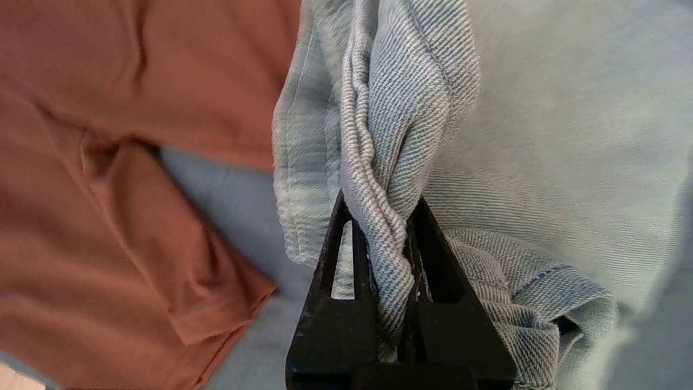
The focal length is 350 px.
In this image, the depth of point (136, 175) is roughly 25.9 cm.
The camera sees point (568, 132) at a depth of 20.9 cm.
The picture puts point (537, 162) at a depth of 20.9 cm.
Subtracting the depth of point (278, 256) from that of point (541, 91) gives -6.0 cm.
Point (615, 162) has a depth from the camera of 20.8 cm.
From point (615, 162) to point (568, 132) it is 3.4 cm.
